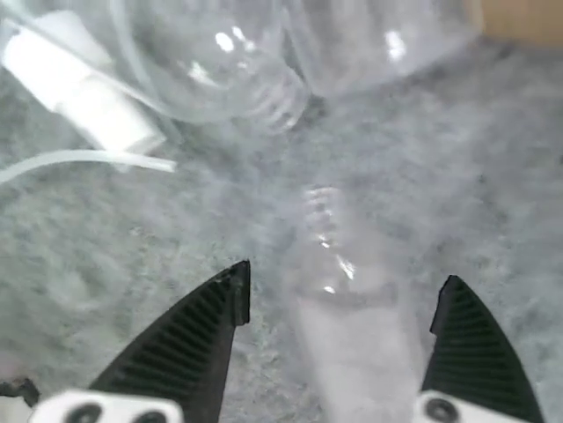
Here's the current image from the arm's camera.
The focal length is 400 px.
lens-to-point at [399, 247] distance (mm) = 149
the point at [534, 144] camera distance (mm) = 134
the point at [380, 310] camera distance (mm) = 159
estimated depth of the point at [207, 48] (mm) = 124
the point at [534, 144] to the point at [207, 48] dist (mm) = 112
